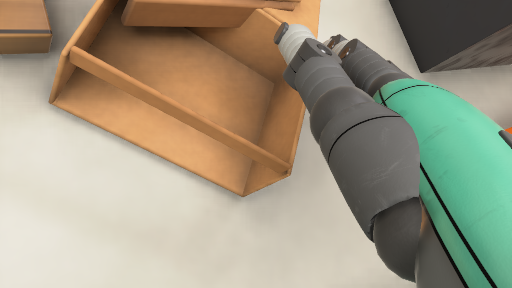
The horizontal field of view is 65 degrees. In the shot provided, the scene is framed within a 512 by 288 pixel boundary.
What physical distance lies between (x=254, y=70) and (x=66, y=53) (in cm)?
15.1

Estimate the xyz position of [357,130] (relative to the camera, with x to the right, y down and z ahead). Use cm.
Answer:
(2.8, -0.4, 11.1)

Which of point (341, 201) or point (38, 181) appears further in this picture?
point (341, 201)

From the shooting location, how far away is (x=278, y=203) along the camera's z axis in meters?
0.281

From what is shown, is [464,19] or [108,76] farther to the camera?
[464,19]

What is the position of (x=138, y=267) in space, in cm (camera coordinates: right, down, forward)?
(-6.4, 6.7, 21.8)

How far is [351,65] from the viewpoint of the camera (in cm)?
16.5

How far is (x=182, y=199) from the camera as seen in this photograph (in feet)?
0.803

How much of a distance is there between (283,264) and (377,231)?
17.9cm

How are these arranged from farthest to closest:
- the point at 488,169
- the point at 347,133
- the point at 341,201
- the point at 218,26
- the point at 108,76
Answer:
the point at 341,201 → the point at 218,26 → the point at 108,76 → the point at 347,133 → the point at 488,169

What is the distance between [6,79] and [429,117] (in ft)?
0.695

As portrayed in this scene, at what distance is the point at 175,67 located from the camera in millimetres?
269

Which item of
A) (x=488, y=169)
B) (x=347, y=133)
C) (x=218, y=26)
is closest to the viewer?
(x=488, y=169)

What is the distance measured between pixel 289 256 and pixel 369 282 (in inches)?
2.91

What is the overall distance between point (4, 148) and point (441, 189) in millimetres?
204

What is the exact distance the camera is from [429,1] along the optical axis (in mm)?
416

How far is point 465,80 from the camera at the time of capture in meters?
0.486

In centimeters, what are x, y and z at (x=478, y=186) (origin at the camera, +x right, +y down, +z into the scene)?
(4.6, 0.9, 8.3)

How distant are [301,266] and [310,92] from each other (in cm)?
16.9

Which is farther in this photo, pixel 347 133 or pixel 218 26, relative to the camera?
pixel 218 26

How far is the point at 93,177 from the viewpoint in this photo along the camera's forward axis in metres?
0.222

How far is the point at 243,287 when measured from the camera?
24.6 centimetres

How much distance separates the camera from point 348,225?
0.308m
